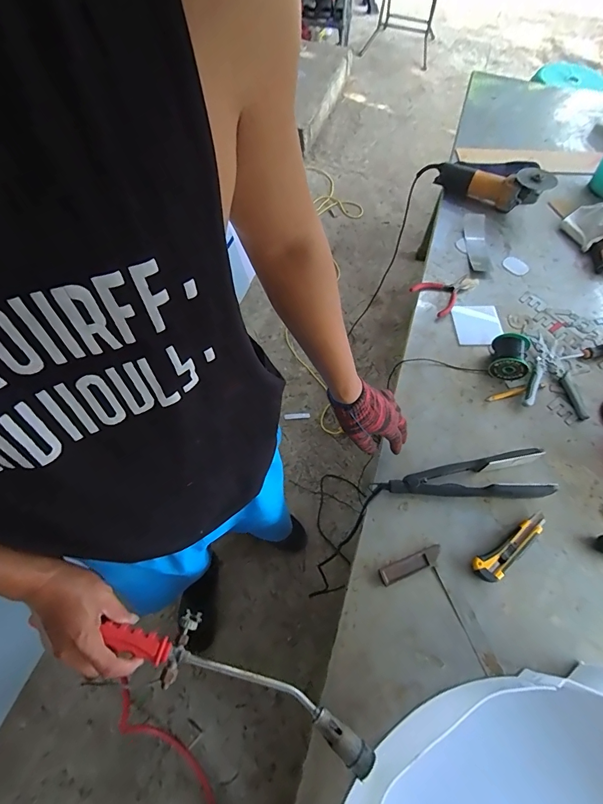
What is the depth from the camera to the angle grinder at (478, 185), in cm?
103.7
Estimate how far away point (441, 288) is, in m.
0.91
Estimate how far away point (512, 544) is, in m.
0.63
